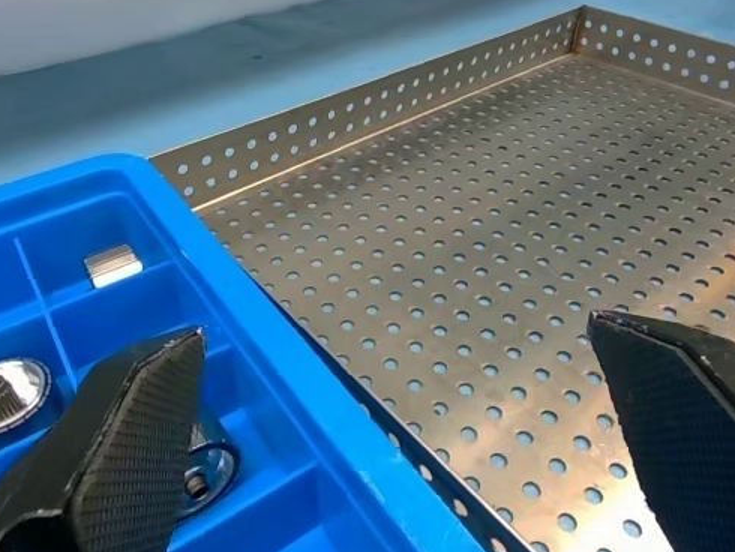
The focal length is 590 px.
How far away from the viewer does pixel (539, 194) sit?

About 376mm

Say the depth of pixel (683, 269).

About 325mm

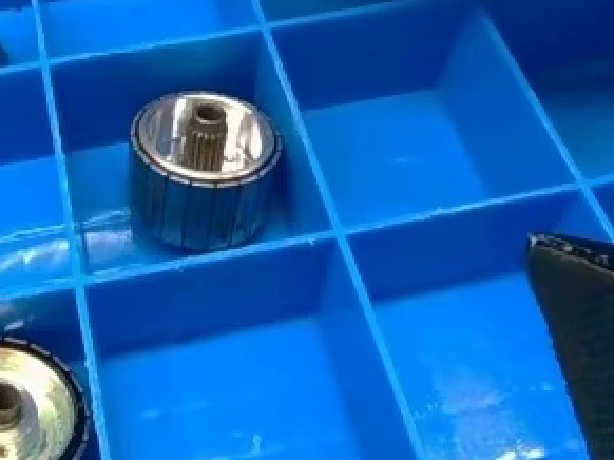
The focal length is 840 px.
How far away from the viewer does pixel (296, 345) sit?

About 188mm

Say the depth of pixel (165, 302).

About 171mm

